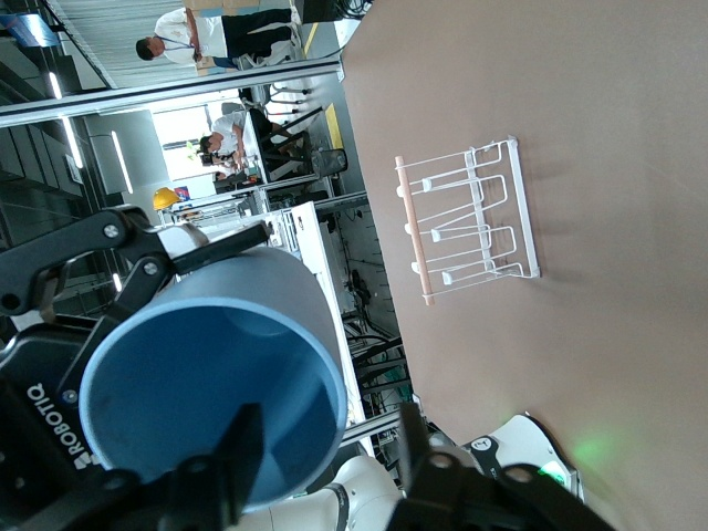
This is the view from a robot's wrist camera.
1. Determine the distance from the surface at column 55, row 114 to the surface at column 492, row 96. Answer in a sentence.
Measured in 3D, the distance from the surface at column 55, row 114 to the surface at column 492, row 96 is 48.8 inches.
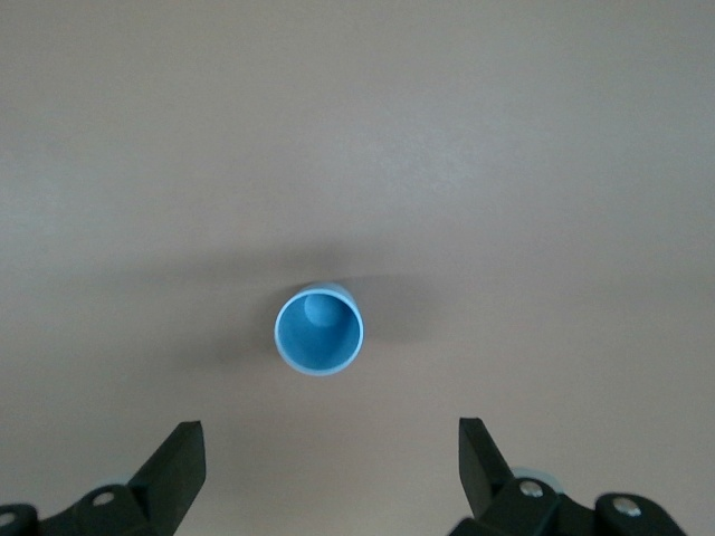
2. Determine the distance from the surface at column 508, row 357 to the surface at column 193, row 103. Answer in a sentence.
Measured in 3D, the distance from the surface at column 508, row 357 to the surface at column 193, row 103 is 17.4 inches.
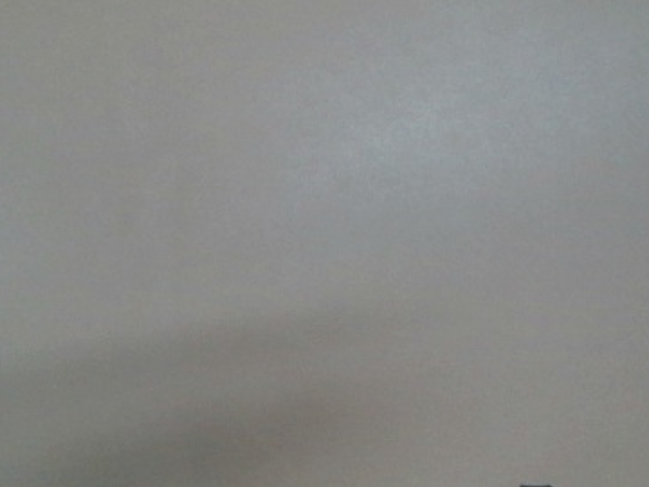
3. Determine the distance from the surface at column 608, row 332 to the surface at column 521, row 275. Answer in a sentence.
Measured in 3D, the distance from the surface at column 608, row 332 to the surface at column 521, row 275 is 3.9 inches.
